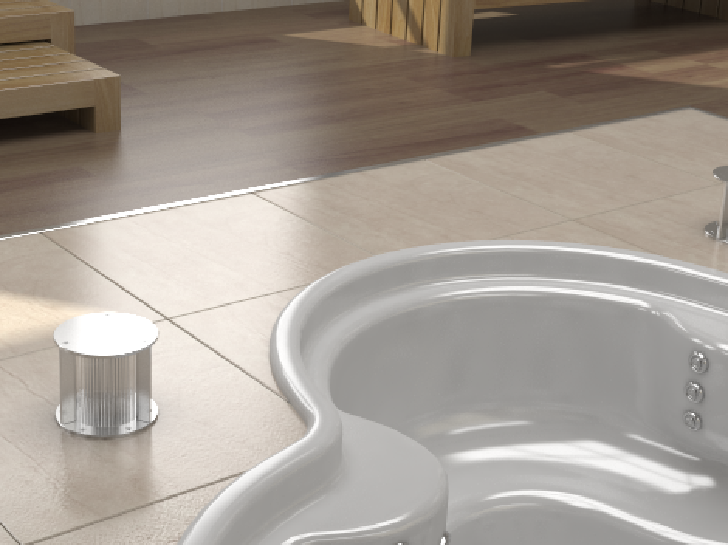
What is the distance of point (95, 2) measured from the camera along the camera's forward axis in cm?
451

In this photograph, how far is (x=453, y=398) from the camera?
9.04 feet

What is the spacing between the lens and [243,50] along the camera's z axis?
4290 mm

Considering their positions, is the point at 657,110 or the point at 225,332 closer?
the point at 225,332

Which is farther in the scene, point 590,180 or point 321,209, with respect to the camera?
point 590,180

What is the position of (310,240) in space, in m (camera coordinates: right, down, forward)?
(-0.11, -0.06, 2.76)

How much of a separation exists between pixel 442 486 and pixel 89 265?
91cm

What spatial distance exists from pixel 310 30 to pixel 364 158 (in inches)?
57.1

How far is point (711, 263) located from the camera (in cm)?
275

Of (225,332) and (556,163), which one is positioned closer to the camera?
(225,332)

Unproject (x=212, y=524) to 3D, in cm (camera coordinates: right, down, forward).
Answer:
(-19, 32, 175)

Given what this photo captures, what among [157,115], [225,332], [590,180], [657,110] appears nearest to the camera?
[225,332]

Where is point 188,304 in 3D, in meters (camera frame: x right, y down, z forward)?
(-0.31, 0.06, 2.43)

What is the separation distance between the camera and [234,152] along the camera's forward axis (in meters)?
3.28

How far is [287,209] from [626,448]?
854 millimetres

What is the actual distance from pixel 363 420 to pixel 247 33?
2.60 metres

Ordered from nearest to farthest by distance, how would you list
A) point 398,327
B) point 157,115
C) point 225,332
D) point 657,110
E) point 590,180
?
point 225,332 < point 398,327 < point 590,180 < point 157,115 < point 657,110

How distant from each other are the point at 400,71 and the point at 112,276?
1804 millimetres

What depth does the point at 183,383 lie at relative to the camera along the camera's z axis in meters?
2.14

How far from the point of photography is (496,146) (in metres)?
3.44

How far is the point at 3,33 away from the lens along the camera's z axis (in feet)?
11.7

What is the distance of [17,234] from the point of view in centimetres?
269

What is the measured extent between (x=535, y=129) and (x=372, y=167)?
23.6 inches
